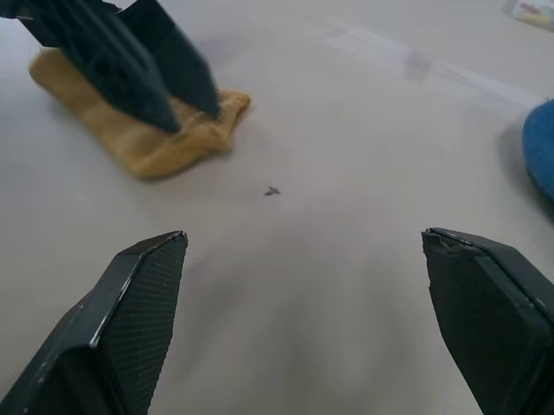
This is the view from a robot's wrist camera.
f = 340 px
Between pixel (153, 163) and pixel (462, 338), the one that comes first in depth is pixel (462, 338).
Between pixel (134, 279) and pixel (249, 140), the one that comes first in depth is pixel (134, 279).
Between pixel (316, 15) and pixel (151, 368), the one that comes first in depth is pixel (151, 368).
In the real scene, pixel (153, 163) and pixel (316, 15) are separated by 10.5 inches, point to point.
